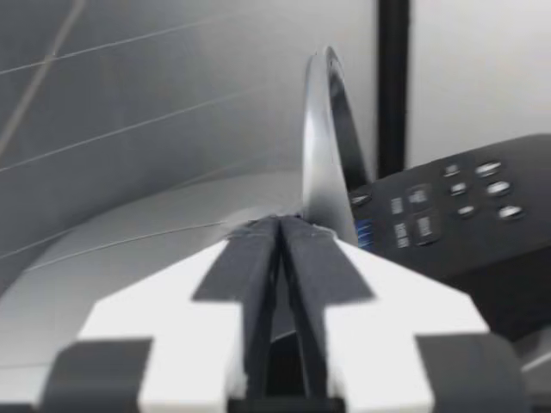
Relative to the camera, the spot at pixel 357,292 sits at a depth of 7.3 centimeters.
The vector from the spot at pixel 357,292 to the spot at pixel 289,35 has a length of 30.1 centimeters.
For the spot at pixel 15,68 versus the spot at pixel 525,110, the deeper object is the spot at pixel 525,110.
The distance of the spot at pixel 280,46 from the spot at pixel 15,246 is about 19.6 centimeters.
